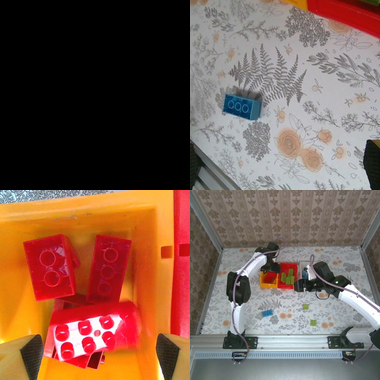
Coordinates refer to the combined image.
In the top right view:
How far past the fingertips, in the pointing direction, is the blue lego seen at (242, 106) (centimeters)? No need to be exact. Return JSON. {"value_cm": 23}
Estimate how far the blue lego seen at (242, 106) sits to the left or right of the gripper tips. (Unit: centimeters) No need to be exact. Return JSON. Use signs: + is right. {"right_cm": -6}
